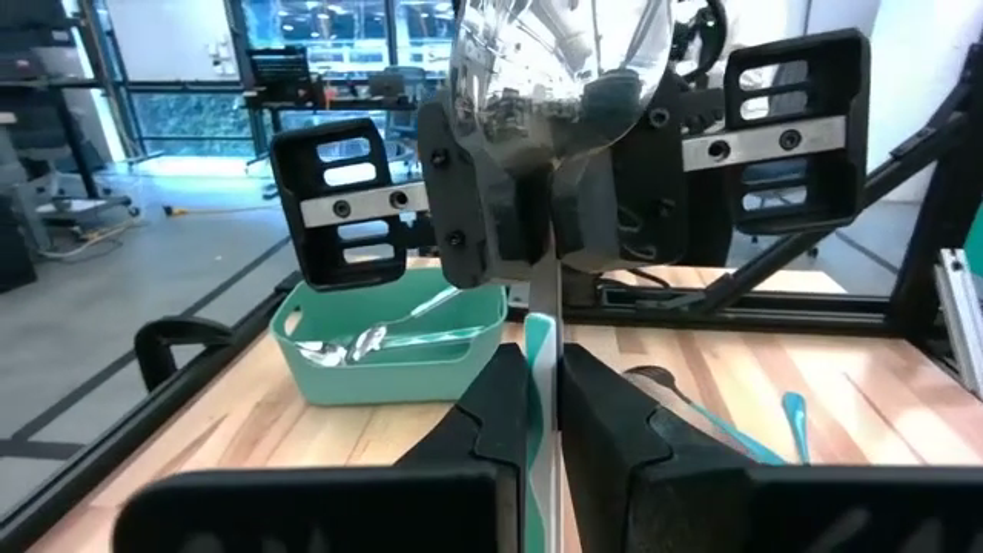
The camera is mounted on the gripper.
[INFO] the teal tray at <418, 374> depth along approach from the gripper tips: 276 mm.
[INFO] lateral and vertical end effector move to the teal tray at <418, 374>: Left: 78 mm and down: 164 mm.
